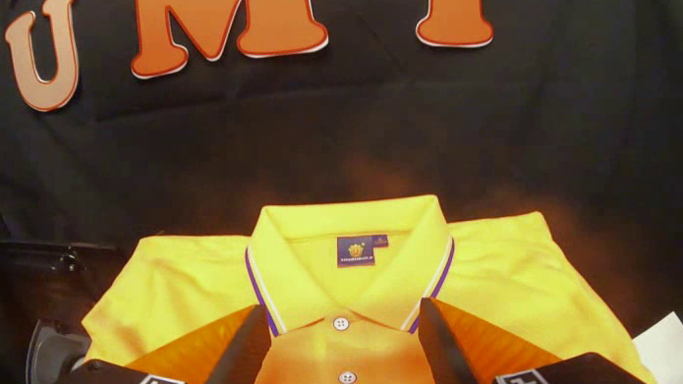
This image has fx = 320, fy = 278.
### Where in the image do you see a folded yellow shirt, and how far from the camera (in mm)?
[348, 286], 218 mm

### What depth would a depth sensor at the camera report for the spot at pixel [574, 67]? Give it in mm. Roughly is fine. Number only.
538

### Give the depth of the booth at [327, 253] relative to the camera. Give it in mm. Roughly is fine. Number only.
not found

